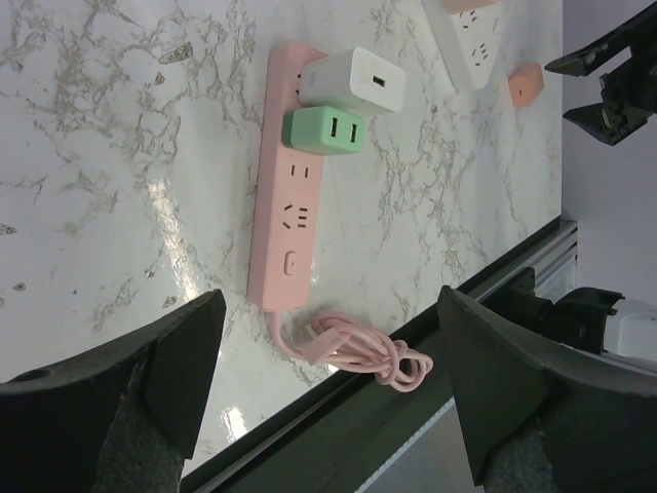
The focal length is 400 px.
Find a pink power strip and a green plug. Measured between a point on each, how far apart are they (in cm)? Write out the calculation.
Pink power strip: pixel (291, 172), depth: about 30.2 cm
Green plug: pixel (324, 130), depth: about 26.3 cm
Difference in the image plane: about 3.3 cm
Depth difference = 30.2 - 26.3 = 3.9 cm
Straight-line distance = sqrt(difference in the image plane^2 + depth difference^2) = sqrt(3.3^2 + 3.9^2) = 5.1 cm
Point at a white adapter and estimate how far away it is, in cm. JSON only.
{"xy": [354, 81], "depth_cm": 25.8}
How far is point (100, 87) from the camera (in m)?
0.239
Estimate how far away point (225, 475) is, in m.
0.338
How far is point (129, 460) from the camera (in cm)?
8.1
